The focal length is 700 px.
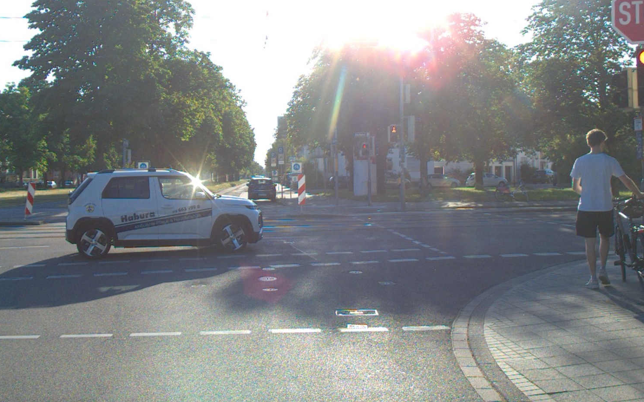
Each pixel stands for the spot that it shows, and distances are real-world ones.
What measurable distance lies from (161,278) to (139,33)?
28.3 meters

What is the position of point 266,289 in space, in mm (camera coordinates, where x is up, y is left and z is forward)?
(-1146, 763, 9600)

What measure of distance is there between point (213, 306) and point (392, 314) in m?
2.14

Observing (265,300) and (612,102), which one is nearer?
(265,300)

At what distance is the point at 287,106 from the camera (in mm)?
54572

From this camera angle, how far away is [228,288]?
380 inches

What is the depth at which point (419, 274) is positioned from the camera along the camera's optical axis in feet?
35.3

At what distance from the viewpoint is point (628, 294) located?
827 centimetres

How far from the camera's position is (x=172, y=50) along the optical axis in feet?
152

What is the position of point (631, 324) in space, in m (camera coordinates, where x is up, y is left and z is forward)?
(-1.12, -2.92, 6.76)

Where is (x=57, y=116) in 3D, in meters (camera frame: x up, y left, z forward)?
(4.20, 13.73, 35.88)

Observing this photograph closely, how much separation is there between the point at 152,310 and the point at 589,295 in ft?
16.9

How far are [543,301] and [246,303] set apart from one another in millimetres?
3531

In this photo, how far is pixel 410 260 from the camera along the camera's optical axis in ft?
39.9

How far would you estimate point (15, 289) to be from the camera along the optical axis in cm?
965

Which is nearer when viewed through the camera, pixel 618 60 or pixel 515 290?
pixel 515 290

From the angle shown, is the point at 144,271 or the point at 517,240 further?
the point at 517,240

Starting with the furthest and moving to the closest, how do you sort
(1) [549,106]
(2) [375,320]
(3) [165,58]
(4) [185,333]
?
(3) [165,58]
(1) [549,106]
(2) [375,320]
(4) [185,333]

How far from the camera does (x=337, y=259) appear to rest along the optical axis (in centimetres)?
1239

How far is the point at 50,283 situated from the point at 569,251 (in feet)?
30.1

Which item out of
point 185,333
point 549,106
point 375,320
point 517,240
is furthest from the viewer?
point 549,106

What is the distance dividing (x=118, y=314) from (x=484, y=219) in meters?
14.4

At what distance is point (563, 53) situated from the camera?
36498 millimetres
